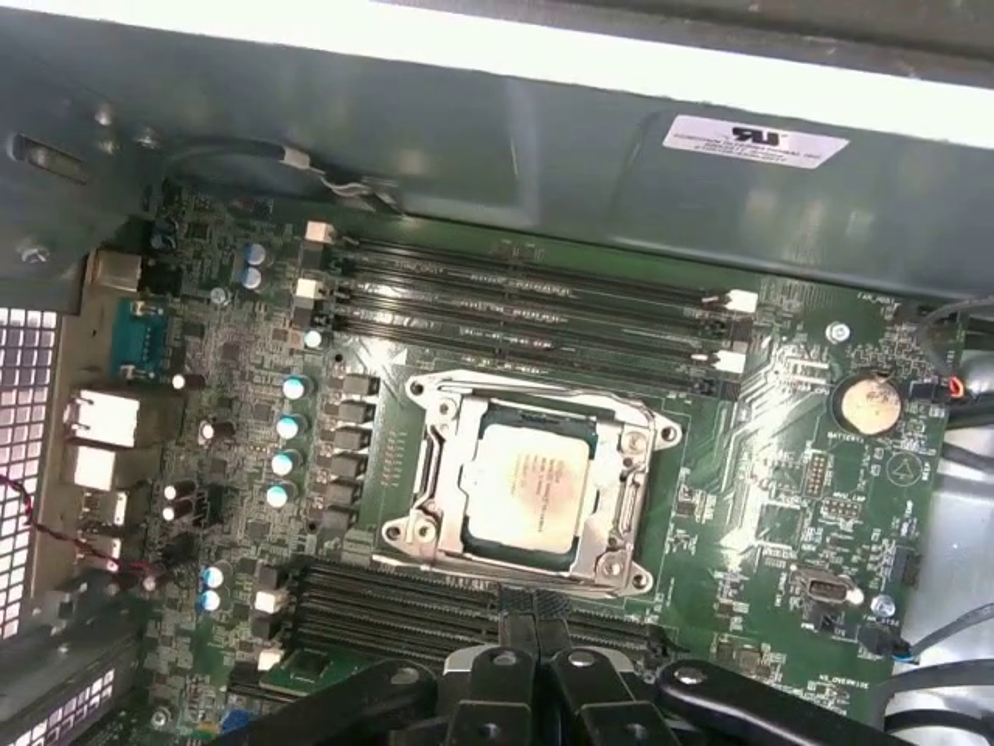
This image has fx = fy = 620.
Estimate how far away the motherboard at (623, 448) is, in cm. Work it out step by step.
Physical size ≈ 29.4 cm
Edges: (164, 465), (941, 437)
Size in the image = √((941 - 164)² + (465 - 437)²) = 778 px
Depth = focal length × physical size / size in the image = 620 × 29.4 / 778 = 23.4 cm
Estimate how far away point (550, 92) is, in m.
0.109
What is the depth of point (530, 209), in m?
0.197
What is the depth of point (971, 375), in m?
0.232
